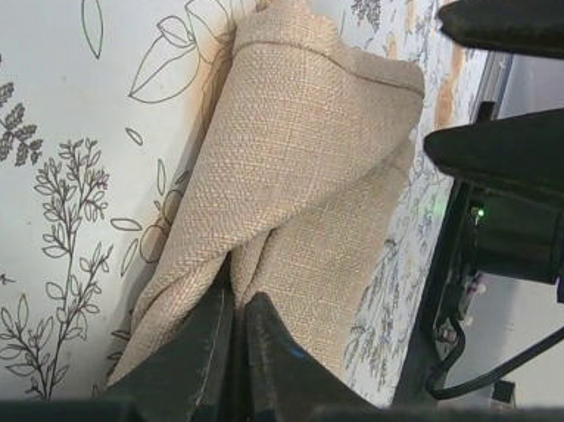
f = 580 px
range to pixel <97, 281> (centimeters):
11.7
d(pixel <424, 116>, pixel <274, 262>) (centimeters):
19.3
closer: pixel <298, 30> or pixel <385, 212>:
pixel <298, 30>
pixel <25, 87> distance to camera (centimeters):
9.7
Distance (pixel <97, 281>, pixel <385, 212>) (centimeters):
9.3
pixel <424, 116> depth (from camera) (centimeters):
31.5
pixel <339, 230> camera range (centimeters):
16.6
